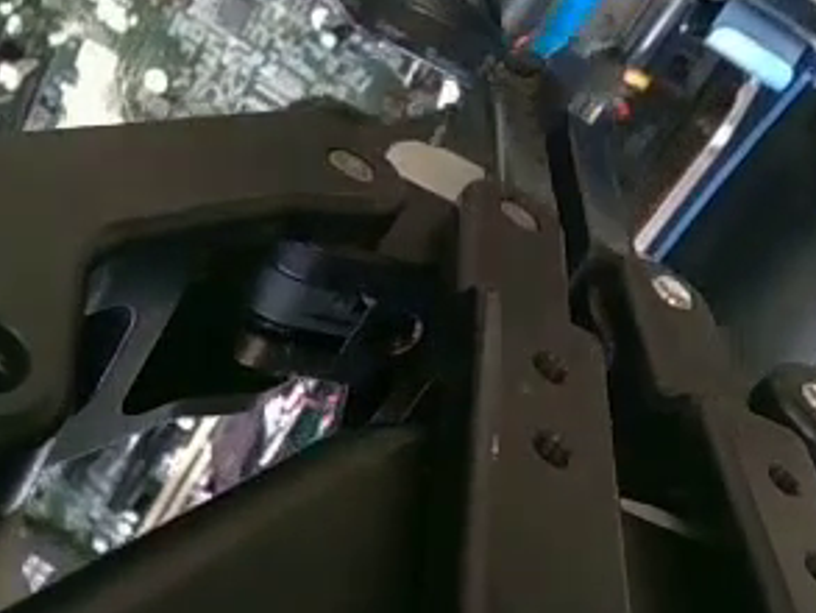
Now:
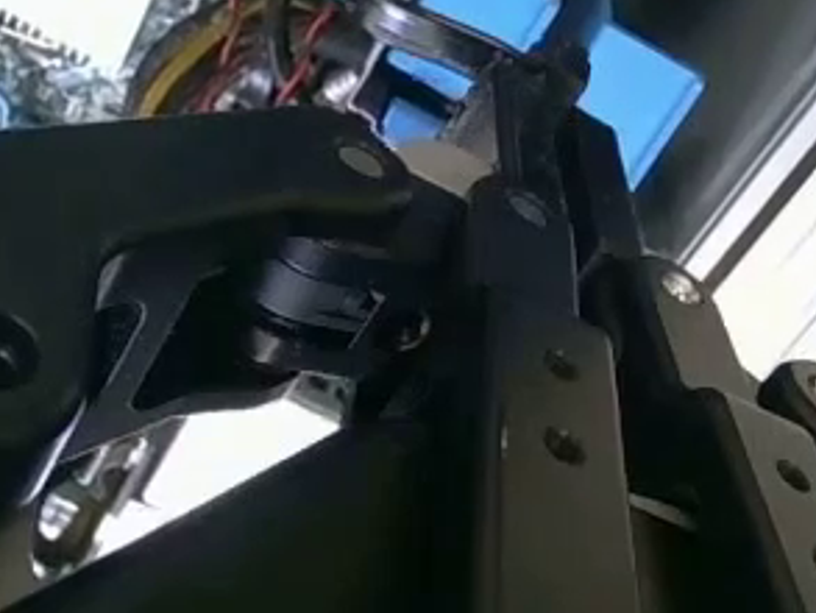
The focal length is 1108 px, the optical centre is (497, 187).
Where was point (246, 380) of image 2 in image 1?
on the gripper
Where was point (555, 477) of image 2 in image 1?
on the gripper
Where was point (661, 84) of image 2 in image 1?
hidden
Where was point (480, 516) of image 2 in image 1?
on the gripper
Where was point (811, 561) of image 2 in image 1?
on the gripper
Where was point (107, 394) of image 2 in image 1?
on the gripper
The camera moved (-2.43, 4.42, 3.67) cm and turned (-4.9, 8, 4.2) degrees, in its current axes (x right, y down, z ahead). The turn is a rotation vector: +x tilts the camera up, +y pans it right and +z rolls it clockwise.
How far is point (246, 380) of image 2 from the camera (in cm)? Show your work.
Same point in image 1: it moves with the camera, so can't triangulate
Depth ≈ 10.5 cm
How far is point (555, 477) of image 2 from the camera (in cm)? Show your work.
Same point in image 1: it moves with the camera, so can't triangulate
Depth ≈ 8.1 cm
